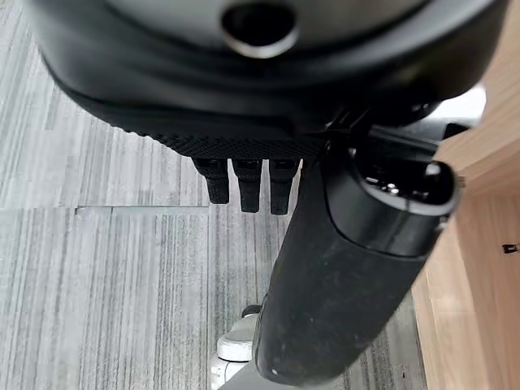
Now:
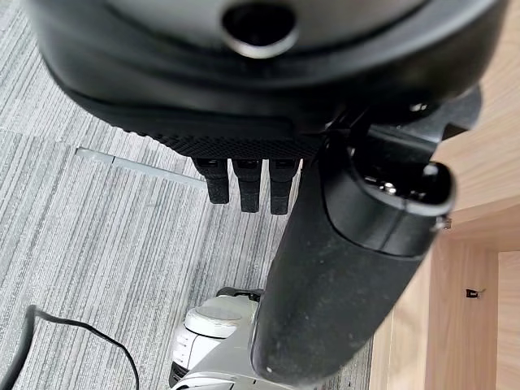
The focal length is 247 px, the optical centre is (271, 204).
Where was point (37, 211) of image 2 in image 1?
[54, 277]
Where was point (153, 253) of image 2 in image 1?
[170, 290]
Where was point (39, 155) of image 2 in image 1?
[43, 224]
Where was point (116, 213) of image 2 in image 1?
[126, 260]
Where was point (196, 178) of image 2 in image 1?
[193, 205]
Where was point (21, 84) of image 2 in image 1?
[12, 162]
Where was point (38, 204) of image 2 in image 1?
[53, 270]
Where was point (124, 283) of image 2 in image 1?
[150, 325]
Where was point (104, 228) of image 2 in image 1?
[118, 278]
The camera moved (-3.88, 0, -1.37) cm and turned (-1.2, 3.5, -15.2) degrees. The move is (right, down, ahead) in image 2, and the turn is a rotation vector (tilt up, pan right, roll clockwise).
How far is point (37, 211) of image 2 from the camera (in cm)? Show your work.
Match in image 1: (54, 277)
Lens distortion: small
With the camera's turn undone = (54, 277) rotated by (1.2, -3.5, 15.2) degrees = (15, 211)
Shift in x = 15 − 37 = -22 px
Pixels from centre = 15 − 271 = -256 px
Depth = (focal length × move right − pixels from centre × move ahead) ÷ shift = (247 × (-3.88) − (-256) × (-1.37)) ÷ (-22) = (-958.36 − 350.72) ÷ (-22) = -1309.08 ÷ (-22) = 59.5 cm
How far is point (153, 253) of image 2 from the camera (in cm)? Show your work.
Match in image 1: (170, 290)
Lens distortion: small
With the camera's turn undone = (170, 290) rotated by (1.2, -3.5, 15.2) degrees = (134, 255)
Shift in x = 134 − 153 = -19 px
Pixels from centre = 134 − 271 = -137 px
Depth = (focal length × move right − pixels from centre × move ahead) ÷ shift = (247 × (-3.88) − (-137) × (-1.37)) ÷ (-19) = (-958.36 − 187.69) ÷ (-19) = -1146.05 ÷ (-19) = 60.3 cm
